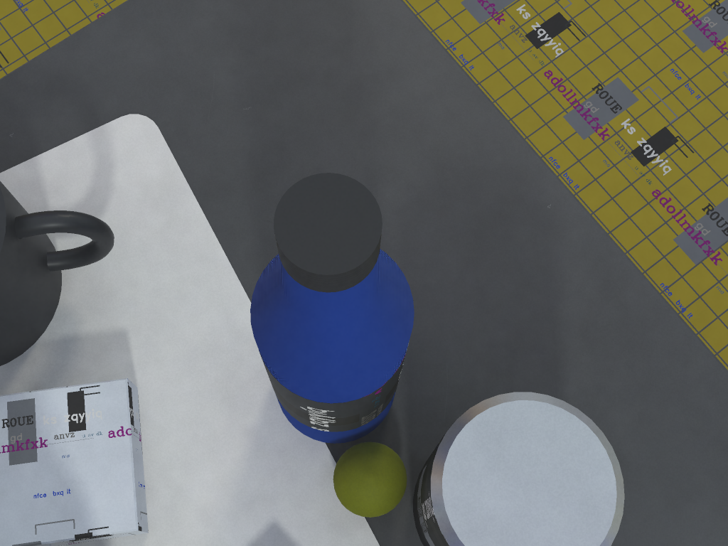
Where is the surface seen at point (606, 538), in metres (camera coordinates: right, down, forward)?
(0.090, 0.099, 0.366)

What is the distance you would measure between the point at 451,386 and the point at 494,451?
0.12 metres

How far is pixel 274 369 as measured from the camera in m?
0.35

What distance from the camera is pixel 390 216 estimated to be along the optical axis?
1.703ft

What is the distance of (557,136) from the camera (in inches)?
59.92

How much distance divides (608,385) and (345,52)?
0.23 meters

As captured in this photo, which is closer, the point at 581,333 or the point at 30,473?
the point at 30,473

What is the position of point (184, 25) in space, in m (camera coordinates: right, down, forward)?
(-0.101, -0.138, 0.551)

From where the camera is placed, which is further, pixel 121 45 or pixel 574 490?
pixel 121 45

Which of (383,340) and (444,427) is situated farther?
(444,427)

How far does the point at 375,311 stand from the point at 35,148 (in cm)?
28.3

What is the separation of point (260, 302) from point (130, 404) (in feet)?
0.49

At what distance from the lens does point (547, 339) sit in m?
0.50

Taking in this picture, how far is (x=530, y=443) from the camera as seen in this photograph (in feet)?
1.23

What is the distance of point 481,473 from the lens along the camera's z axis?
0.37 metres

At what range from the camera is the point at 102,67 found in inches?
21.35

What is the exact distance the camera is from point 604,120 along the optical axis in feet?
5.03
